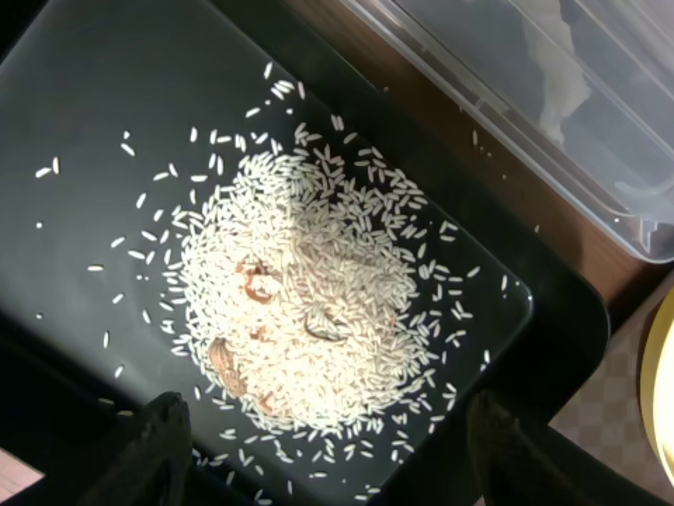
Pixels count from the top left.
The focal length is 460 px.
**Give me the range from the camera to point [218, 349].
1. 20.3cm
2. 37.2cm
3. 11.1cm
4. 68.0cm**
1. 20.3cm

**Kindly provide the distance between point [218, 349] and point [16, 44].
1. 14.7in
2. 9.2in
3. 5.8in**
3. 5.8in

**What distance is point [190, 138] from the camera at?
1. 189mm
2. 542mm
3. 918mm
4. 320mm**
1. 189mm

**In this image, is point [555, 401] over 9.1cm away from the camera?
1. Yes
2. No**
1. Yes

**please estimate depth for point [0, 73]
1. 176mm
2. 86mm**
1. 176mm

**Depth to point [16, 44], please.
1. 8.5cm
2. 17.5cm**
2. 17.5cm

